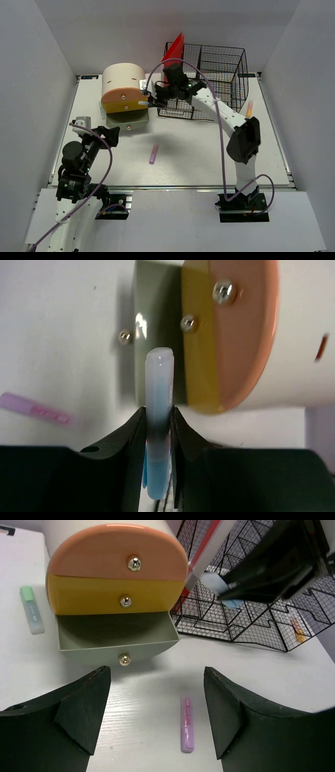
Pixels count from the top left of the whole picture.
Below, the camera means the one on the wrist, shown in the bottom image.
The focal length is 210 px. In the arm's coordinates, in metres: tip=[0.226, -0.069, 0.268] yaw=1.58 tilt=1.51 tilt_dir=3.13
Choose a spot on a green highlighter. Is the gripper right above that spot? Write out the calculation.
Green highlighter: at (31, 610)
Spot straight below the gripper: (106, 741)
Error right in the image ≈ -0.195 m
Error up in the image ≈ 0.234 m
Image right, in the arm's axes = (cos(yaw), sin(yaw)) = (cos(1.58), sin(1.58)) = (-0.009, 1.000)
Image up, in the arm's axes = (-sin(yaw), cos(yaw)) = (-1.000, -0.009)
Move = error right * image right + error up * image up = -0.195 * (-0.009, 1.000) + 0.234 * (-1.000, -0.009) = (-0.232, -0.197) m
Goal = tip + move = (0.226, -0.069) + (-0.232, -0.197) = (-0.006, -0.266) m
Distance to move = sqrt((-0.232)^2 + (-0.197)^2) = 0.304 m
Lined up (within 0.02 m)? 0.304 >= 0.02, so no
